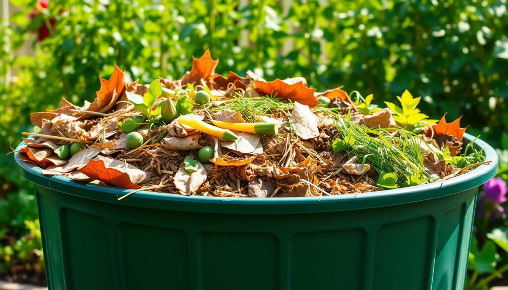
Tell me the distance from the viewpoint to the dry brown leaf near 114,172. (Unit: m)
Approximately 0.970 m

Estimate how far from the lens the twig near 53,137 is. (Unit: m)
Approximately 1.098 m

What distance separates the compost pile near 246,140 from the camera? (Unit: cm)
Approximately 105.6 cm

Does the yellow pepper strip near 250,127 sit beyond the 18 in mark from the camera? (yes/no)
Yes

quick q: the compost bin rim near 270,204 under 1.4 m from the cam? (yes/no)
Yes

